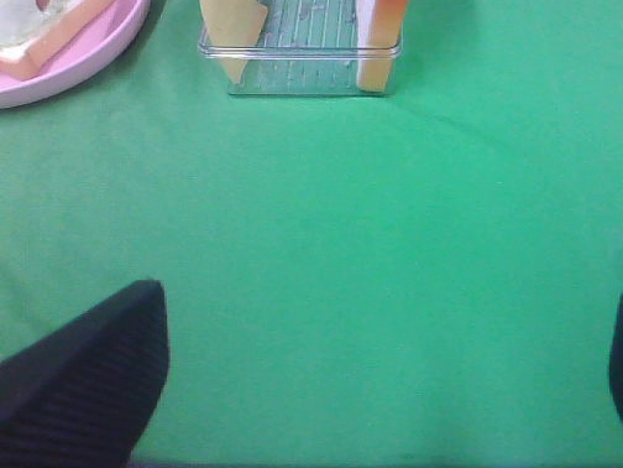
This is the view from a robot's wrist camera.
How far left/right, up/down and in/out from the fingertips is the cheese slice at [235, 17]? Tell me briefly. The move is 4.1 inches to the left, 0.6 inches up and 13.6 inches forward.
